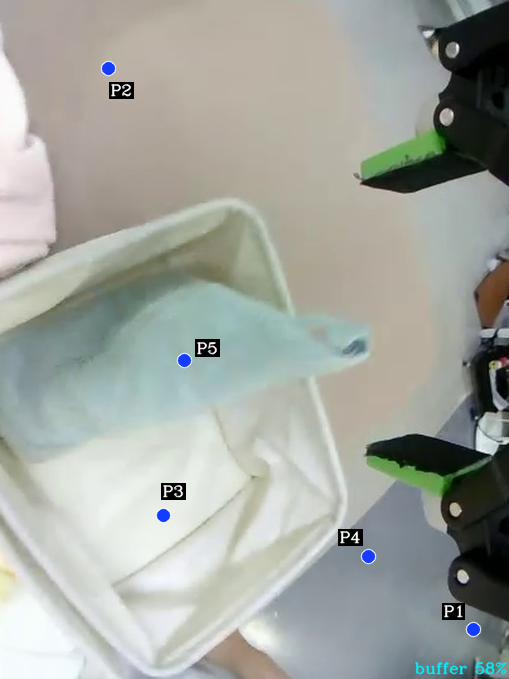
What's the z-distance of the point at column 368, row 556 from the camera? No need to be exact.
204 cm.
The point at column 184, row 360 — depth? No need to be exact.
Roughly 25 cm from the viewpoint.
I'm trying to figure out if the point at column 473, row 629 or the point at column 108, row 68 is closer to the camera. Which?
That would be the point at column 108, row 68.
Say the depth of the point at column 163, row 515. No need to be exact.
Close to 38 cm.
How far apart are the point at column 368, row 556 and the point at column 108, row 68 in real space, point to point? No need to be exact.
It's about 226 cm.
